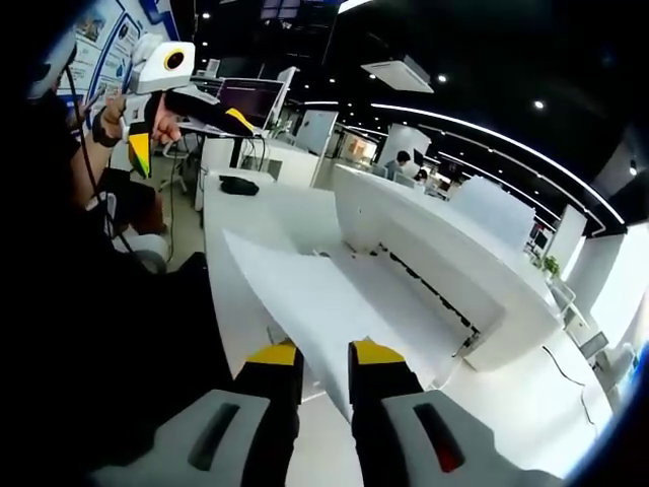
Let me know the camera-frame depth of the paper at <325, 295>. 8.8 inches
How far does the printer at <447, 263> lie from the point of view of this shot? 8.4 inches
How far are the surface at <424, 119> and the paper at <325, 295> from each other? 218.6 inches
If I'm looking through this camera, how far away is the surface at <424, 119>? 162.5 inches
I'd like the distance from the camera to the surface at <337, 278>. 10.4 inches
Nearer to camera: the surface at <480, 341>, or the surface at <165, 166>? the surface at <480, 341>
